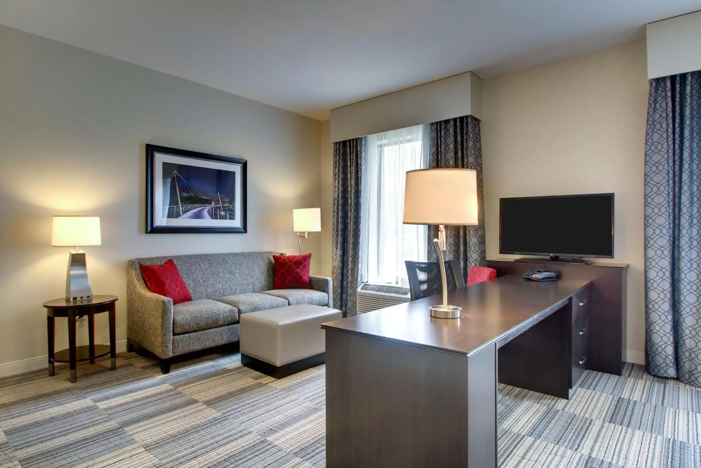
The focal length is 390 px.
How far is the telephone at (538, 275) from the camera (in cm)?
316.0
